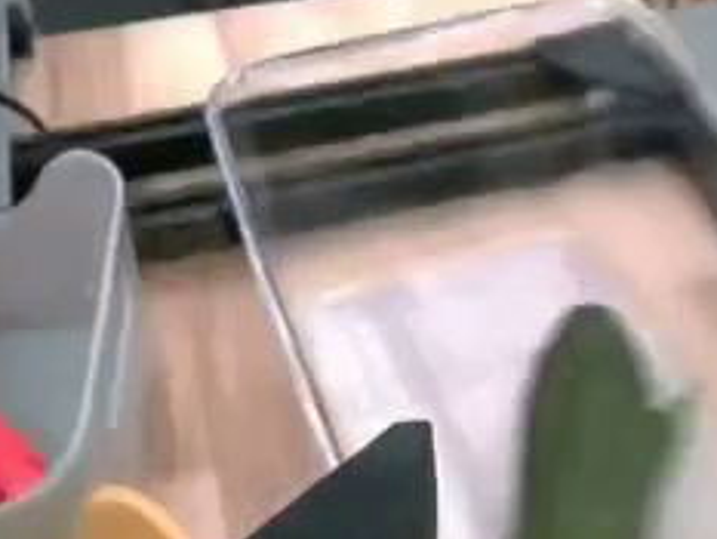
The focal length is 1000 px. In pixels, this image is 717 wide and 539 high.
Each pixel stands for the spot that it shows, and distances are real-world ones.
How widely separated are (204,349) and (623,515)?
0.17 metres

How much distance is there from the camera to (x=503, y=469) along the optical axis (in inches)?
13.28

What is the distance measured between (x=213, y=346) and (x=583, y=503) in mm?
163

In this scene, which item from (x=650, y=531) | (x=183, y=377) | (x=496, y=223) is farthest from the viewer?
(x=496, y=223)

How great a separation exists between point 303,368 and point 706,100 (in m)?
0.23

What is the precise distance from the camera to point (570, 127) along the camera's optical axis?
0.45 meters

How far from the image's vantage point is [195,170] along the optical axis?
446 millimetres

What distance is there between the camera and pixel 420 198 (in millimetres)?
438

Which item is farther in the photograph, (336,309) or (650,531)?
(336,309)

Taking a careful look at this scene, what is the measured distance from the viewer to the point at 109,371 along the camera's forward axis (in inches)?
11.66

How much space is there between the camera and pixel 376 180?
0.44 metres

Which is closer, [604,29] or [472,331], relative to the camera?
[472,331]

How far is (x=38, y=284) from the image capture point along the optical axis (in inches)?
14.99

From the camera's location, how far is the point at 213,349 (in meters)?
0.39

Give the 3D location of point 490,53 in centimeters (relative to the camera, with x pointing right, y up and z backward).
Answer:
(6.5, 10.4, -48.2)

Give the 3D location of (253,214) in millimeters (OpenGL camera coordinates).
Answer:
(-42, 23, -427)

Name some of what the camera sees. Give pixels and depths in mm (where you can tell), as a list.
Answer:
- clear basket (423,355)
- chilli (586,472): 294 mm

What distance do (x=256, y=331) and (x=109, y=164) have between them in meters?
0.09
